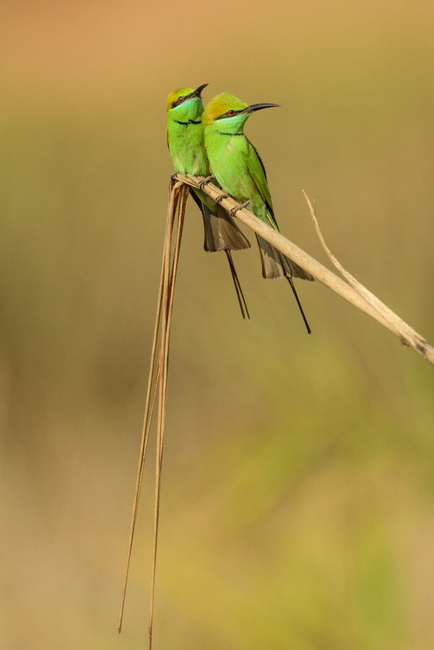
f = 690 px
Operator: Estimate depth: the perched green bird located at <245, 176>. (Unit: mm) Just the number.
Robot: 575
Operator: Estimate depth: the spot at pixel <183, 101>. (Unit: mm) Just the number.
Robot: 573
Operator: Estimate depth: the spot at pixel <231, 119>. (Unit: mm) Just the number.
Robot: 544
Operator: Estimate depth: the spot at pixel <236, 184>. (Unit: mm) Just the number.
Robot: 577
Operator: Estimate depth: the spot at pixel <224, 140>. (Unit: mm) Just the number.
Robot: 560
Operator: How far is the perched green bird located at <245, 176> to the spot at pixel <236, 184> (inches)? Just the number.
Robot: 0.4
